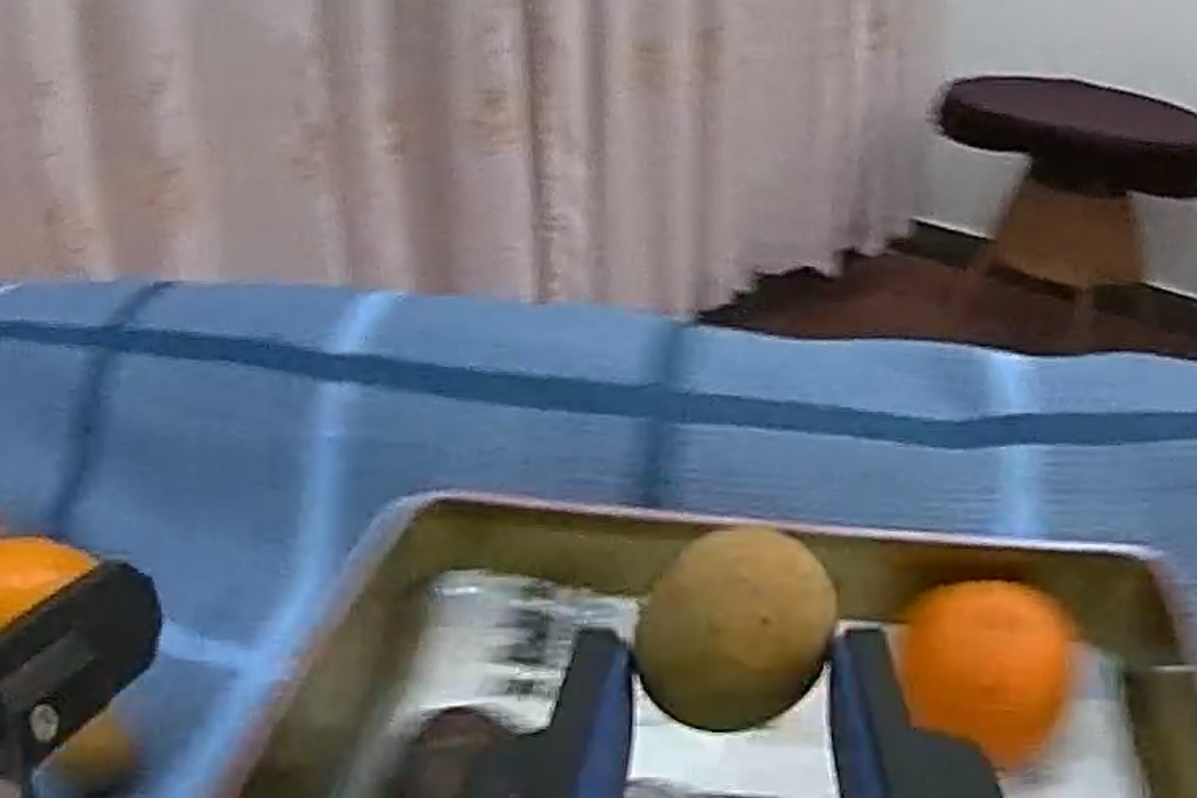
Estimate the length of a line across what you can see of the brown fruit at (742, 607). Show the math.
Actual size ≈ 2.7 cm
Edge pixels: (697, 728), (772, 528)
Size in pixels = sqrt((772 - 697)^2 + (728 - 528)^2) = 214 px
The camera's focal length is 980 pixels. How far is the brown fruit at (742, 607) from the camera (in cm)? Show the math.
Depth = focal length * actual size / size in pixels = 980 * 2.7 / 214 = 12.4 cm
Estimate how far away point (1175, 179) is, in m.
1.746
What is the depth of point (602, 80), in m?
1.502
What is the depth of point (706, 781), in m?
0.224
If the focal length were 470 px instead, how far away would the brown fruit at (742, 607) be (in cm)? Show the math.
Depth = focal length * actual size / size in pixels = 470 * 2.7 / 214 = 5.9 cm
